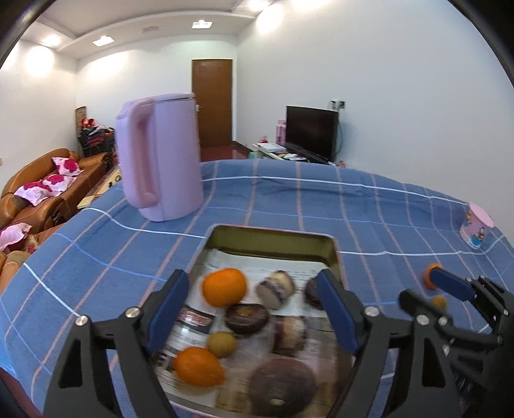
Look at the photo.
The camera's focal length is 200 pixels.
gripper opening for the orange seen at (224, 288): 4.2 cm.
the lilac kettle depth from viewpoint: 25.4 cm.
the dark purplish fruit seen at (281, 386) z distance from camera: 8.9 cm.
